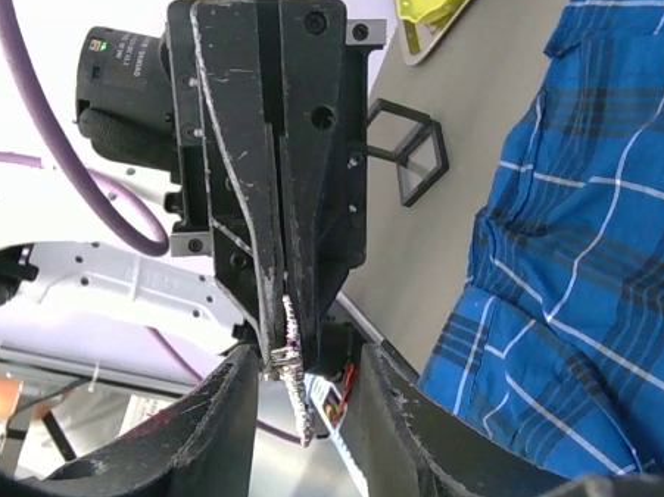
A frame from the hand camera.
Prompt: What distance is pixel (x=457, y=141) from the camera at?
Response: Around 58.3 centimetres

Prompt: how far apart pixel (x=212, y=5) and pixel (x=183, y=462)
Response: Around 15.9 centimetres

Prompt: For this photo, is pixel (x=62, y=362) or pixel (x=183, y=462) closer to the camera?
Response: Pixel (x=183, y=462)

